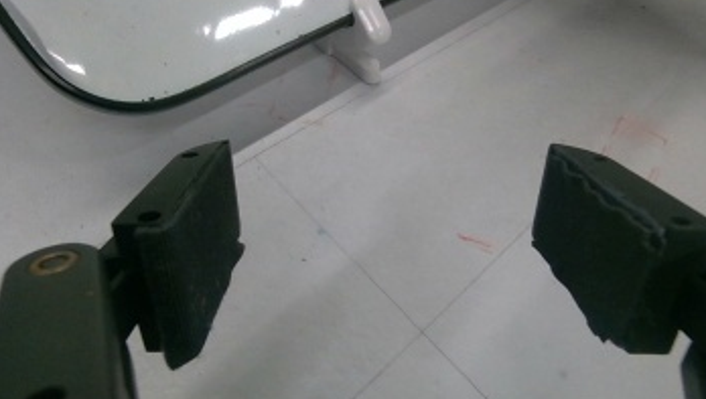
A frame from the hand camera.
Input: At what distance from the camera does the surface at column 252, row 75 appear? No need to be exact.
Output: ~20 centimetres.
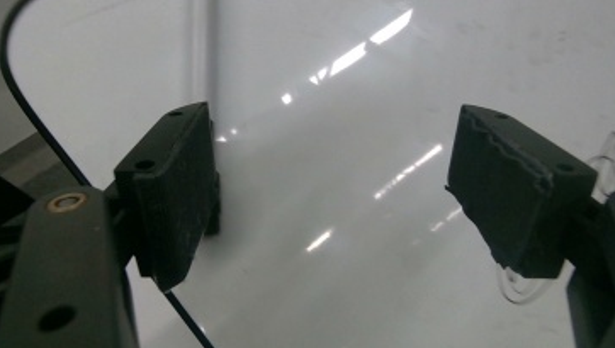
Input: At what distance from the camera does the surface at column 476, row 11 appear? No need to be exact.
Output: ~18 centimetres.
